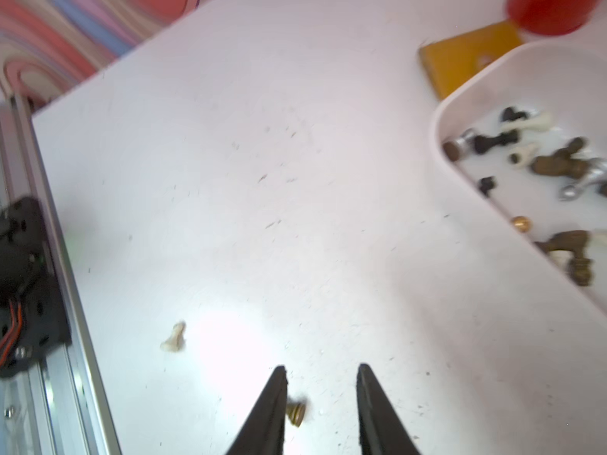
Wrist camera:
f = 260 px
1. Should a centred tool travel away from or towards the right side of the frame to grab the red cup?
Towards.
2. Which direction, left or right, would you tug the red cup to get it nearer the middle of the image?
Left.
